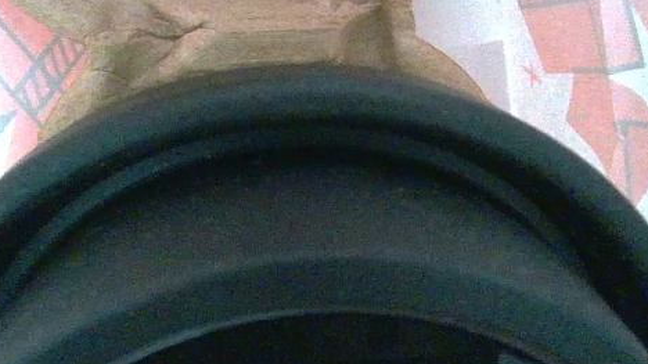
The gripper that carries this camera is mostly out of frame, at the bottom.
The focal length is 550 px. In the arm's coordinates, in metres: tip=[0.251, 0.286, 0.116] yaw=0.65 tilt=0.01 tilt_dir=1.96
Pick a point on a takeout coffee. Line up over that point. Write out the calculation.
Takeout coffee: pixel (291, 281)
Spot straight below the gripper: (302, 129)
Error right in the picture ≈ -0.002 m
Error up in the picture ≈ 0.029 m, ignoring height (the point only appears below the landing spot because of the viewpoint)
Picture right, in the arm's axes = (cos(yaw), sin(yaw)) = (cos(0.65), sin(0.65)) = (0.796, 0.605)
Picture up, in the arm's axes = (-sin(yaw), cos(yaw)) = (-0.605, 0.796)
Move = error right * picture right + error up * picture up = -0.002 * (0.796, 0.605) + 0.029 * (-0.605, 0.796) = (-0.019, 0.022) m
Target = tip + move = (0.251, 0.286) + (-0.019, 0.022) = (0.232, 0.308) m
Length of the move = sqrt((-0.019)^2 + 0.022^2) = 0.029 m
Lined up already (within 0.02 m)? 0.029 >= 0.02, so no
